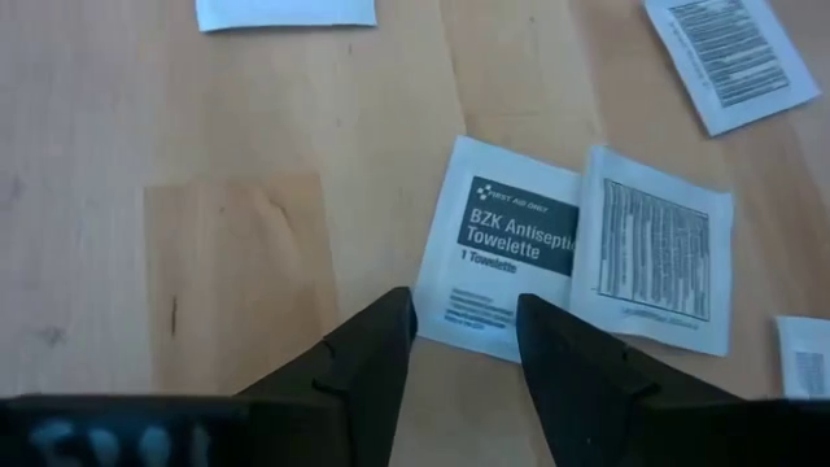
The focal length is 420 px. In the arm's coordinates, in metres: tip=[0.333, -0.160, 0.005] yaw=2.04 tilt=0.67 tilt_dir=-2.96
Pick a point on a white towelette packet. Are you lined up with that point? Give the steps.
White towelette packet: pixel (511, 253)
Going straight down, the gripper lands at: (457, 310)
Gap right in the image ≈ 0.016 m
Gap up in the image ≈ 0.016 m
Image right, in the arm's axes = (cos(yaw), sin(yaw)) = (cos(2.04), sin(2.04)) = (-0.452, 0.892)
Image up, in the arm's axes = (-sin(yaw), cos(yaw)) = (-0.892, -0.452)
Move = gap right × image right + gap up × image up = 0.016 × (-0.452, 0.892) + 0.016 × (-0.892, -0.452) = (-0.022, 0.007) m
Goal = tip + move = (0.333, -0.160) + (-0.022, 0.007) = (0.311, -0.153) m
Length of the move = √((-0.022)² + 0.007²) = 0.023 m
Lined up (within 0.02 m)? 0.023 ≥ 0.02, so no
